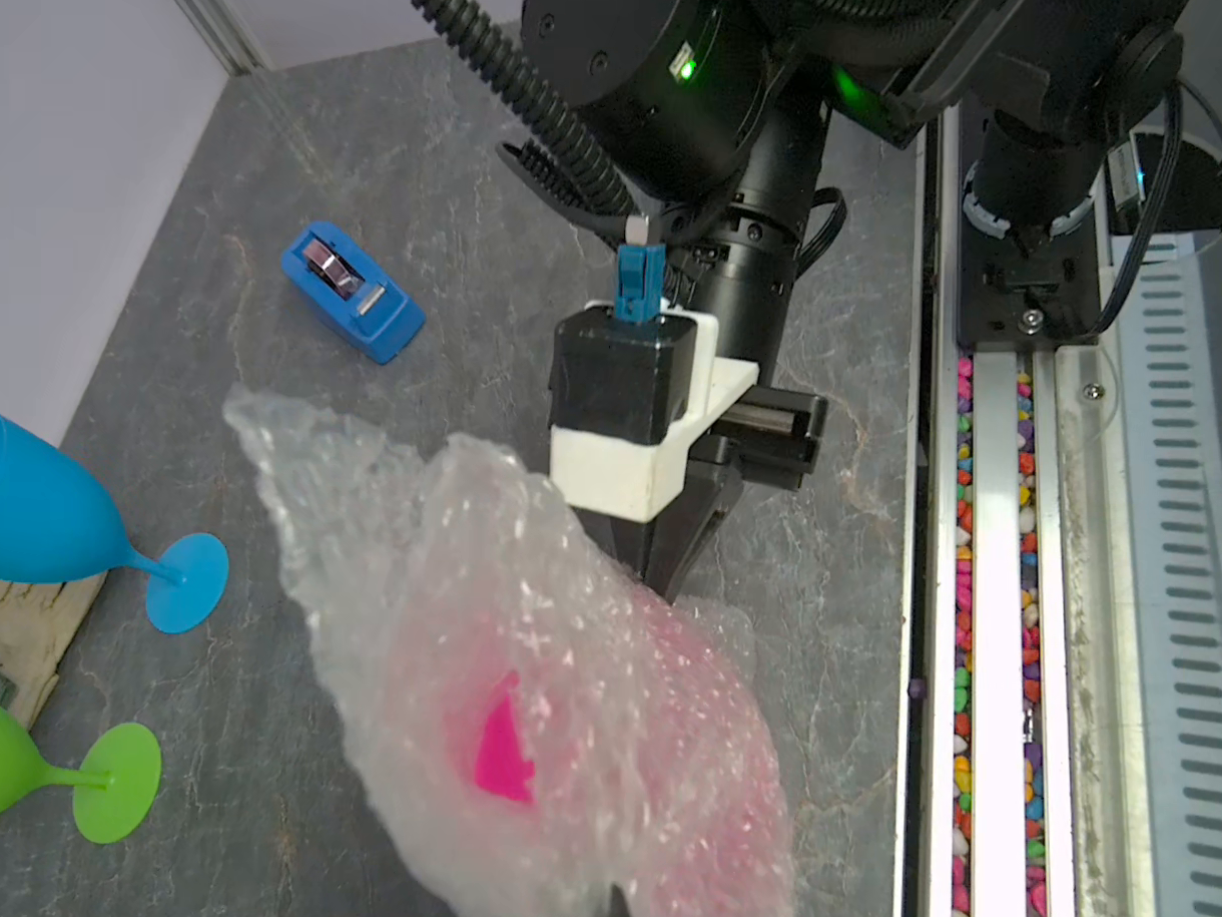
> Suppose a robot must pull the blue goblet at column 3, row 508, not push it, so it ends up further off-centre in the image. Which side of the blue goblet at column 3, row 508 should the gripper hold, left or right?
left
> Which would a vertical shutter slit moving right-to-left across the frame expose first, the blue tape dispenser at column 337, row 274 or the blue goblet at column 3, row 508?
the blue tape dispenser
> Rotate this image 180 degrees: would the blue goblet at column 3, row 508 then appear lower than the blue tape dispenser at column 337, row 274?
no
